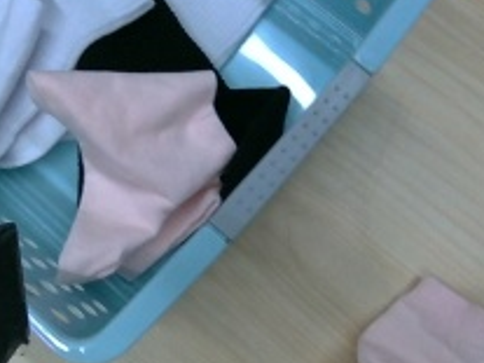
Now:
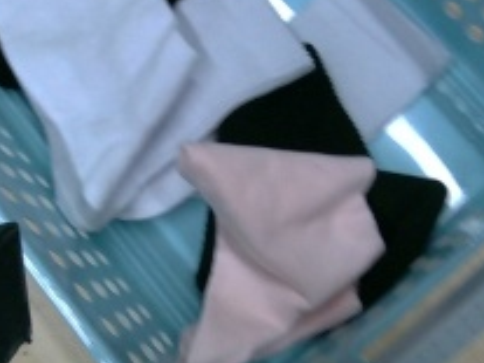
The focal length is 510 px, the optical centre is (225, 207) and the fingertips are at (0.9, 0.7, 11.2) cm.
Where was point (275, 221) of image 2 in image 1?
[125, 131]
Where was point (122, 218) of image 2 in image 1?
[4, 167]
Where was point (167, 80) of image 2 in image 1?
[19, 30]
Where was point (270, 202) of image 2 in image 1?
[117, 115]
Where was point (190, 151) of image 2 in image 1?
[35, 77]
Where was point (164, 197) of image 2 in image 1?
[40, 142]
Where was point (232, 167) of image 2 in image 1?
[78, 88]
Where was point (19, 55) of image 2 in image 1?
out of view
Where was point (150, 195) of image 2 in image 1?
[27, 142]
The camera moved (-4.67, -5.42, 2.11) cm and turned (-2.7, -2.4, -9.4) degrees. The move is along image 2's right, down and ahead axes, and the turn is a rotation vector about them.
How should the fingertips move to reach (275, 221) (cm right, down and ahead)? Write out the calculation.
In image 1: (125, 131)
Lens distortion: small
With the camera's turn undone = (125, 131) rotated by (2.7, 2.4, 9.4) degrees = (162, 93)
Shift in y = 93 - 221 = -128 px
Pixels from centre = 93 - 207 = -114 px
Depth = (focal length × move down - pixels from centre × move ahead) / shift = (510 × (-5.42) - (-114) × 2.11) / (-128) = (-2764.2 - (-240.54)) / (-128) = -2523.66 / (-128) = 19.7 cm
Right of the camera = (x - centre x) × depth / focal length = (275 - 225) × 19.7 / 510 = 1.9 cm
Down from the camera = (y - centre y) × depth / focal length = (221 - 207) × 19.7 / 510 = 0.5 cm
From the fingertips = (right, down, depth) - fingertips = (1.9, 0.5, 19.7) - (0.9, 0.7, 11.2) = (1.0, -0.2, 8.5) cm
Between the fingers? no
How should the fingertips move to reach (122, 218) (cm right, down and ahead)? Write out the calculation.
In image 1: (4, 167)
Lens distortion: small
With the camera's turn undone = (4, 167) rotated by (2.7, 2.4, 9.4) degrees = (39, 110)
Shift in y = 110 - 218 = -108 px
Pixels from centre = 110 - 207 = -97 px
Depth = (focal length × move down - pixels from centre × move ahead) / shift = (510 × (-5.42) - (-97) × 2.11) / (-108) = (-2764.2 - (-204.67)) / (-108) = -2559.53 / (-108) = 23.7 cm
Right of the camera = (x - centre x) × depth / focal length = (122 - 225) × 23.7 / 510 = -4.8 cm
Down from the camera = (y - centre y) × depth / focal length = (218 - 207) × 23.7 / 510 = 0.5 cm
From the fingertips = (right, down, depth) - fingertips = (-4.8, 0.5, 23.7) - (0.9, 0.7, 11.2) = (-5.7, -0.2, 12.5) cm
Between the fingers? no
